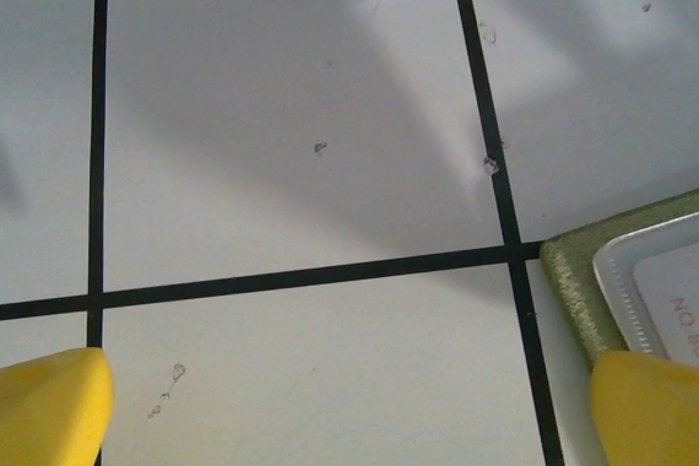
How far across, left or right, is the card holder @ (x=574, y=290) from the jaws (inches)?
Right by 1.9 in.
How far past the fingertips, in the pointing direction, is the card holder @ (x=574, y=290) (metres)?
0.016 m.
